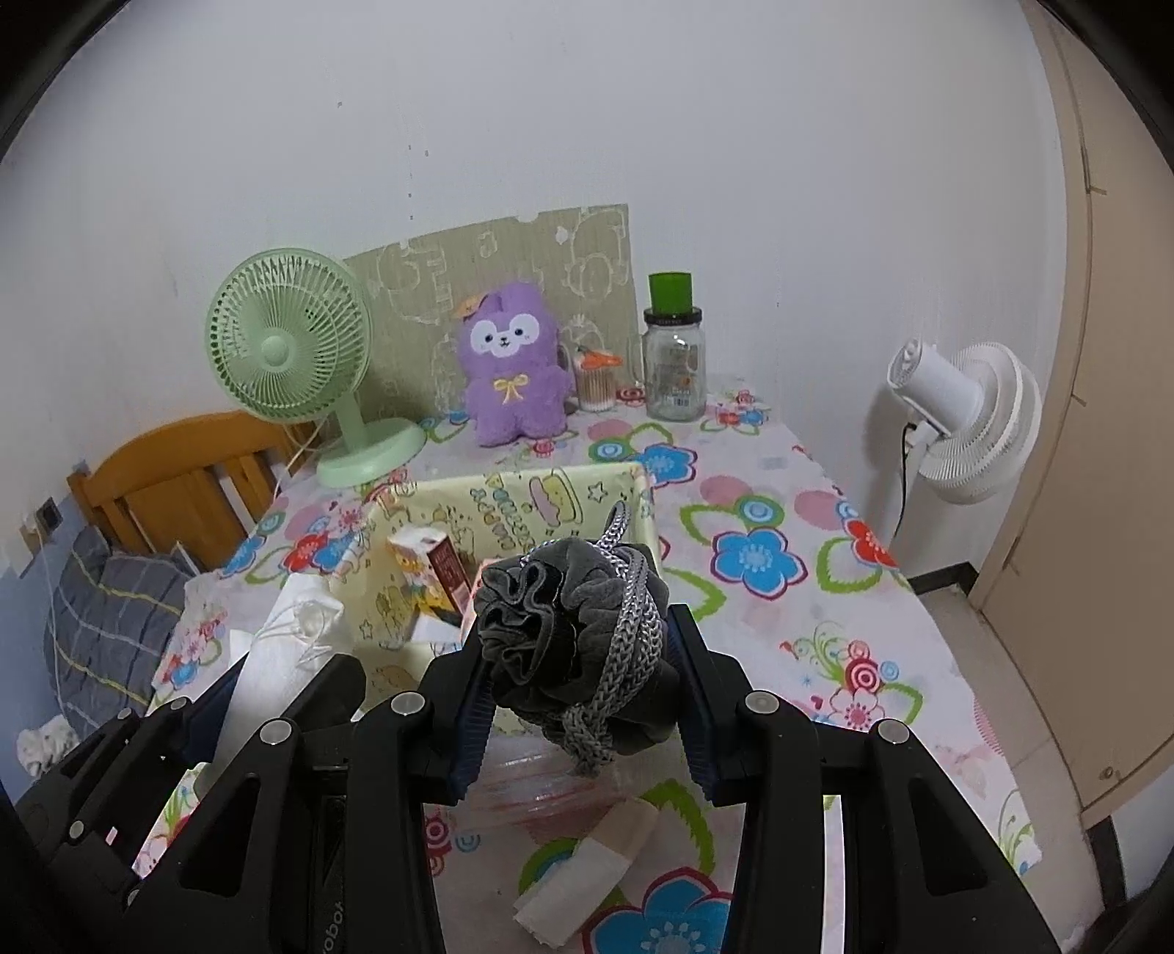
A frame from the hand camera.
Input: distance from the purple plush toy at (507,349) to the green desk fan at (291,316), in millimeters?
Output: ~269 millimeters.
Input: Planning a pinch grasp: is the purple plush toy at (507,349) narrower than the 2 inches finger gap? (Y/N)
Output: N.
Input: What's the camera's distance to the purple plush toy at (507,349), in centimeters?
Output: ~54.0 centimeters.
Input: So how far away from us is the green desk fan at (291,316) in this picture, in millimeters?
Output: ~376 millimeters.
